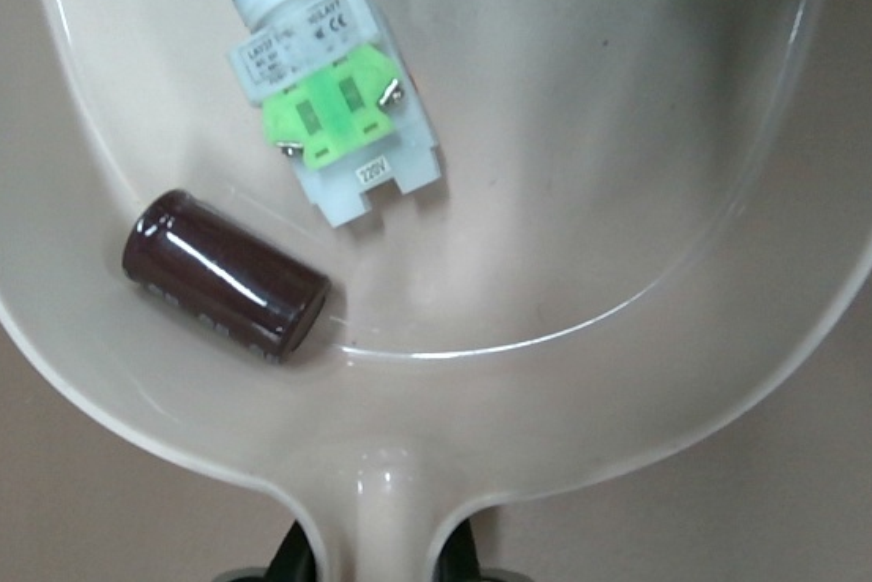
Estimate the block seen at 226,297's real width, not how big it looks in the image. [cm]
My estimate is 3.0 centimeters.
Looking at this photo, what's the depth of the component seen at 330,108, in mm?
Its depth is about 171 millimeters.
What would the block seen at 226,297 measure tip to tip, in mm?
I make the block seen at 226,297 about 57 millimeters.
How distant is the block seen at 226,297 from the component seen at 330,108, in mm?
It's about 62 millimeters.
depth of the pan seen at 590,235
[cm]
Close to 18.9 centimeters.
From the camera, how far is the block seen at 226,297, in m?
Close to 0.177 meters.
